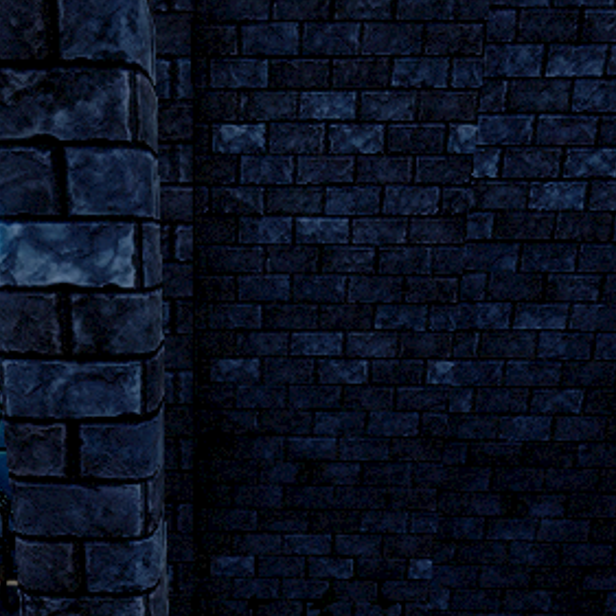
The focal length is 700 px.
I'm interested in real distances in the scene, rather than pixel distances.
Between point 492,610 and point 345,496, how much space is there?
1489 millimetres

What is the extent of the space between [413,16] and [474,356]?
7.07 ft

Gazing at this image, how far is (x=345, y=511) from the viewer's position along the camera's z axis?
16.7 feet

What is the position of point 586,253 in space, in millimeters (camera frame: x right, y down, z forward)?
(1795, -284, 5112)

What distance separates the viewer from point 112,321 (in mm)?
2055

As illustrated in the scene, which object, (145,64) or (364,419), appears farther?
(364,419)

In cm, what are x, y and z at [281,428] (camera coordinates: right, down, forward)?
(-20, 89, 498)

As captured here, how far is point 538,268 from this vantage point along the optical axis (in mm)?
5084

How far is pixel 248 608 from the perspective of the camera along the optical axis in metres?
5.06

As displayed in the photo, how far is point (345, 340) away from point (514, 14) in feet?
7.15

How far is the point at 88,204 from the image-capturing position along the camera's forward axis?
2024 millimetres

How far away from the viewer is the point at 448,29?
491cm

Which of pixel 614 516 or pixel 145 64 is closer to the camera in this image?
pixel 145 64

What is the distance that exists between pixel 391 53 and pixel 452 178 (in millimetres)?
850

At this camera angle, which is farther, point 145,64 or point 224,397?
point 224,397

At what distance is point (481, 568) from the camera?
5.22 metres

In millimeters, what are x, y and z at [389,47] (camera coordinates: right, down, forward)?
(451, -1527, 4874)

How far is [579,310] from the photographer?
202 inches

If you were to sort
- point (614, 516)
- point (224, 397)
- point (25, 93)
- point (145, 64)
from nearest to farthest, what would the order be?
point (25, 93)
point (145, 64)
point (224, 397)
point (614, 516)

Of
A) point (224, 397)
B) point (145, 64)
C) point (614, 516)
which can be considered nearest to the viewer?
point (145, 64)

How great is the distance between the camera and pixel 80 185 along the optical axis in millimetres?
2018

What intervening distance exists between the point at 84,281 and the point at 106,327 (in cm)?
15

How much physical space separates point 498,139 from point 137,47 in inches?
133
